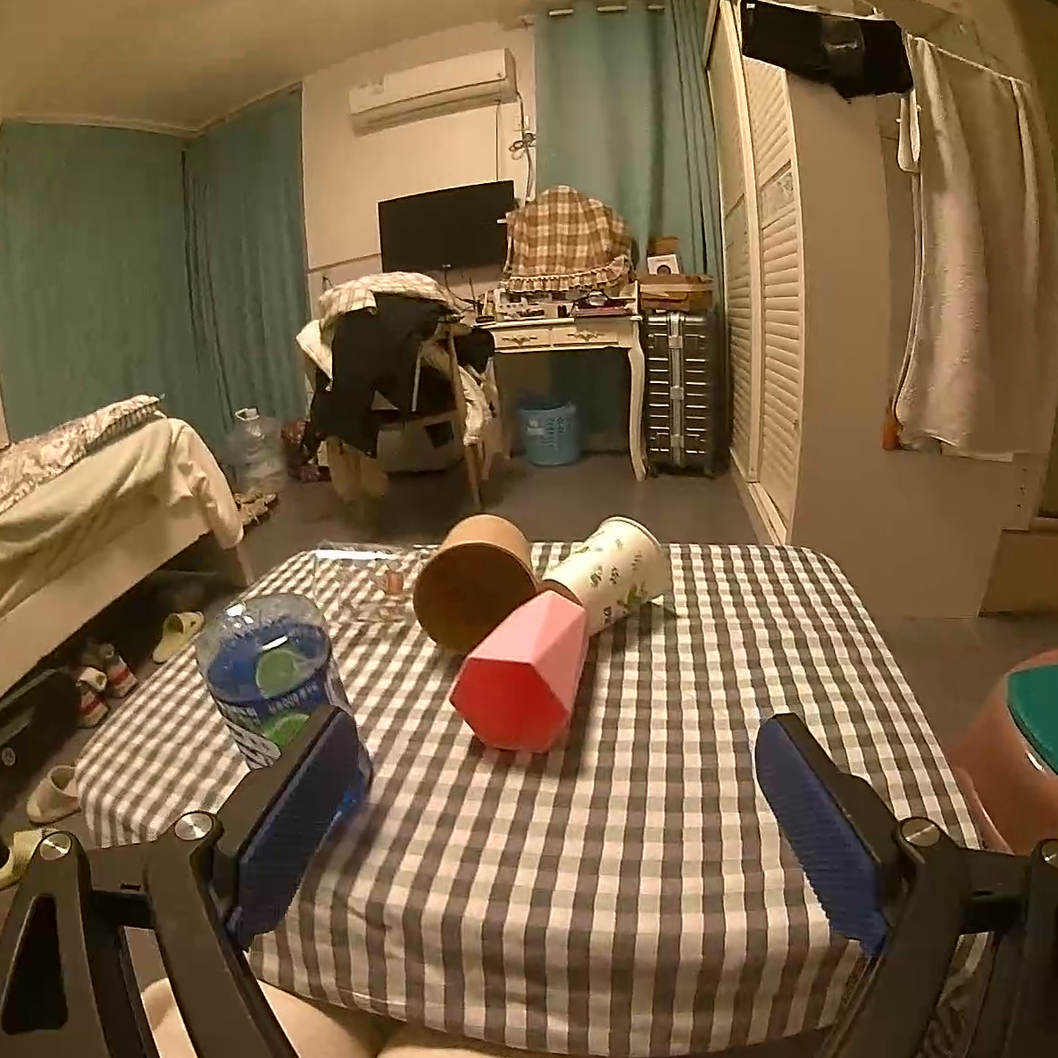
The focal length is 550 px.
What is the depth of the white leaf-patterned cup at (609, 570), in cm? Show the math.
Real span ≈ 6.1 cm
Endpoints: (584, 540), (638, 605)
Apparent span = √((638 − 584)² + (605 − 540)²) = 85 px
Depth = focal length × real span / apparent span = 550 × 6.1 / 85 = 39.5 cm
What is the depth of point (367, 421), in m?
1.659
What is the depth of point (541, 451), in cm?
255.6
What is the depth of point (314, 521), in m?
2.142
